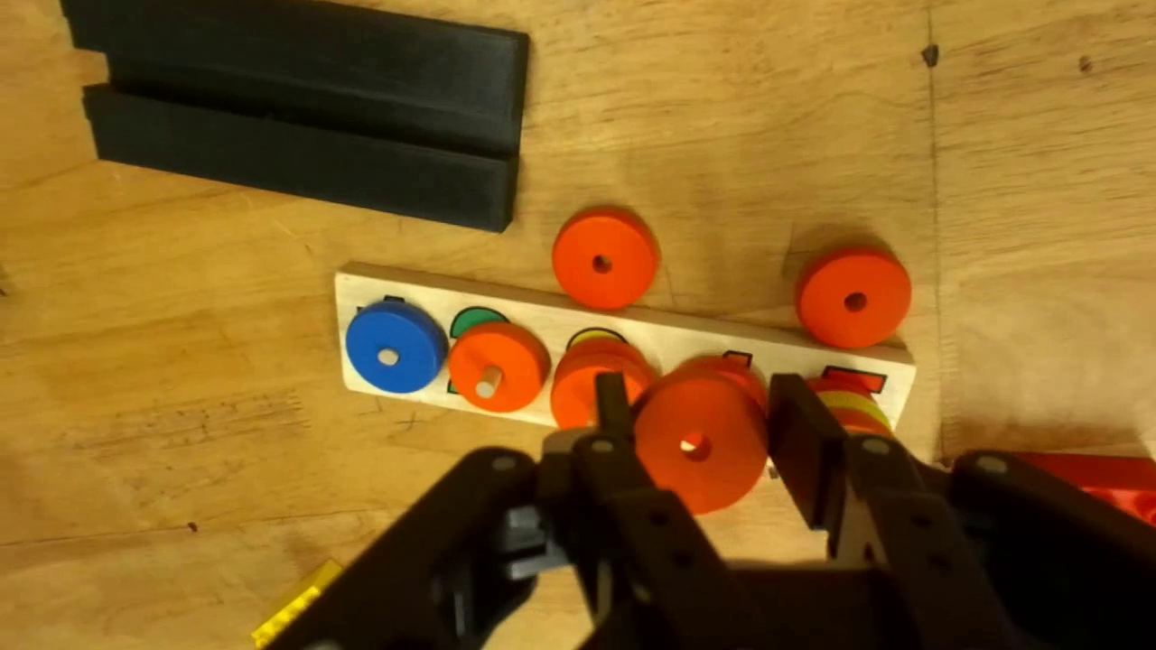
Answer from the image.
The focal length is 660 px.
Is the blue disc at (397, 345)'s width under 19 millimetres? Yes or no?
no
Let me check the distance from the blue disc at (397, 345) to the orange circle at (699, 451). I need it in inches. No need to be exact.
5 inches
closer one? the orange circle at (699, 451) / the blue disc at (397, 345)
the orange circle
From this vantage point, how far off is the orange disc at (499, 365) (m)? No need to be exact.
0.24 metres
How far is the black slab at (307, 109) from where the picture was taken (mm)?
223 millimetres
